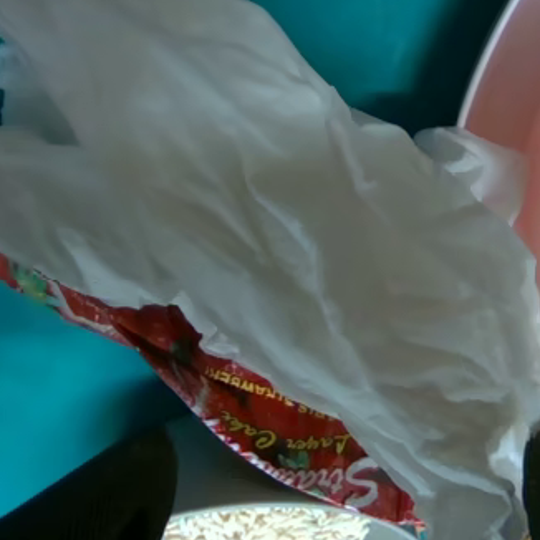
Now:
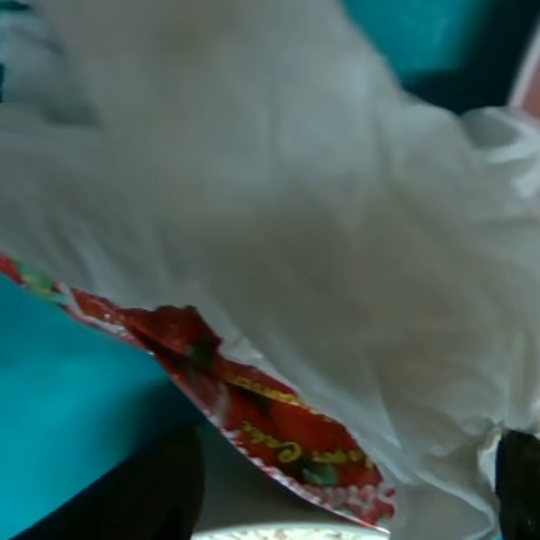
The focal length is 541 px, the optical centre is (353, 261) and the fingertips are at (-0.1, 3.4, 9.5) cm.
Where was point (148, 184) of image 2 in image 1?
[136, 198]
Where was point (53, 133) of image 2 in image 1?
[50, 152]
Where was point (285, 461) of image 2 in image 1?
[262, 447]
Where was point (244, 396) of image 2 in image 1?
[223, 389]
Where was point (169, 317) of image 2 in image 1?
[154, 316]
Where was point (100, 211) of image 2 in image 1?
[93, 222]
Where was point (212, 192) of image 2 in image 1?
[189, 203]
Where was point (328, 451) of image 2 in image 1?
[301, 438]
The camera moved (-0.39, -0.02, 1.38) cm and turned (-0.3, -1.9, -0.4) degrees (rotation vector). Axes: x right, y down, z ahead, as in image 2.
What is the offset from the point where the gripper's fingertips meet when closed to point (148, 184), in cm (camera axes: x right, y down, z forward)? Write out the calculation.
Same point in image 1: (136, 198)
Lens distortion: small, but the parallax is too slight for a reliable depth
Estimated depth ≈ 8.7 cm
Right of the camera = (x - centre x) * depth / focal length = (148 - 353) * 8.7 / 541 = -3.3 cm
Down from the camera = (y - centre y) * depth / focal length = (184 - 261) * 8.7 / 541 = -1.2 cm
From the fingertips = (right, down, depth) - fingertips = (-3.3, -1.2, 8.7) - (-0.1, 3.4, 9.5) = (-3.2, -4.6, -0.8) cm
Between the fingers? no
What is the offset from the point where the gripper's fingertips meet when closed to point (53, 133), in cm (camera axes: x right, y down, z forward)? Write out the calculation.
Same point in image 1: (50, 152)
Lens distortion: small
Corrected for the turn = (50, 152) rotated by (0.3, 1.9, 0.4) degrees = (74, 149)
Parallax in x = 74 - 53 = 21 px
Pixels from centre = 74 - 353 = -279 px
Depth = (focal length * move right - pixels from centre * move ahead) / parallax = (541 * (-0.39) - (-279) * 1.38) / 21 = (-210.99 - (-385.02)) / 21 = 174.03 / 21 = 8.3 cm
Right of the camera = (x - centre x) * depth / focal length = (53 - 353) * 8.3 / 541 = -4.6 cm
Down from the camera = (y - centre y) * depth / focal length = (133 - 261) * 8.3 / 541 = -2.0 cm
From the fingertips = (right, down, depth) - fingertips = (-4.6, -2.0, 8.3) - (-0.1, 3.4, 9.5) = (-4.5, -5.4, -1.2) cm
Between the fingers? no
